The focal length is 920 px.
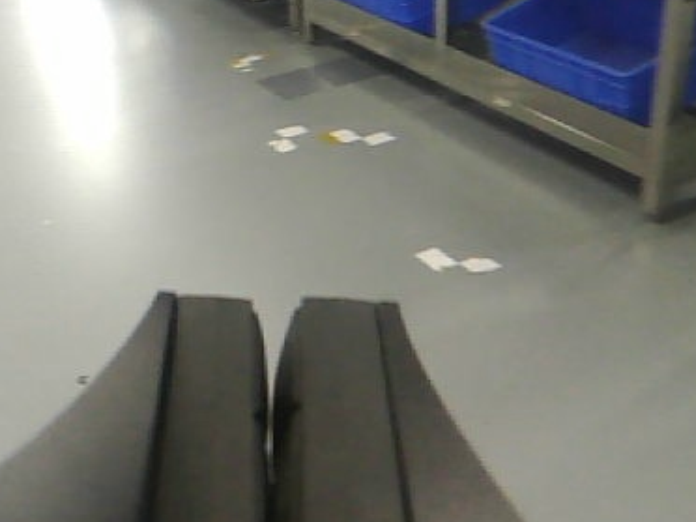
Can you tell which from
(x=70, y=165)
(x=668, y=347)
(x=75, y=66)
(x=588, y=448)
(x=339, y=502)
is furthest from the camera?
(x=75, y=66)

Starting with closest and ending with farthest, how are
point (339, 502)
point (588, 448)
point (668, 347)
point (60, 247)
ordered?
point (339, 502) → point (588, 448) → point (668, 347) → point (60, 247)

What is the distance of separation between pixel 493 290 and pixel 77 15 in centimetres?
193.6

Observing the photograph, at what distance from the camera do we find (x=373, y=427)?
97 millimetres

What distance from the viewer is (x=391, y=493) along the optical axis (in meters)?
0.09

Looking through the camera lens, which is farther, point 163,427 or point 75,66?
point 75,66

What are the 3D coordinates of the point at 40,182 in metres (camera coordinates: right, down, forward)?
(-0.689, -0.173, 2.021)

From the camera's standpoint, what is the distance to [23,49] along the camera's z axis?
2726mm

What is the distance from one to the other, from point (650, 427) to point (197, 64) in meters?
1.66

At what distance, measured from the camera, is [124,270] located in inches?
68.38

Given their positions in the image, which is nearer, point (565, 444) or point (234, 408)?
point (234, 408)

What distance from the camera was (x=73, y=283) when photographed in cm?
170.2

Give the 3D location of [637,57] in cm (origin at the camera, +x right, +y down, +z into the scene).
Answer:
(60.3, -43.0, 198.7)

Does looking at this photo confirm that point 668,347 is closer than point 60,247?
Yes

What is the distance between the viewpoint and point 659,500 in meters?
1.30

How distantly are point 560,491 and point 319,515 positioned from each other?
1.29 m

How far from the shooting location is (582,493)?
4.292ft

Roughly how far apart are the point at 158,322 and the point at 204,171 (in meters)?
1.98

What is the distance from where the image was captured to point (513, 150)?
212.2 centimetres

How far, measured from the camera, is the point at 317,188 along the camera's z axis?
6.542 feet

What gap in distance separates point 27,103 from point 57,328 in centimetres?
102.1

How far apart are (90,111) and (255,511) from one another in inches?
93.84

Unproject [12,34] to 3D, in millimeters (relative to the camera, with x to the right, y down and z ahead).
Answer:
(-1078, -725, 2844)
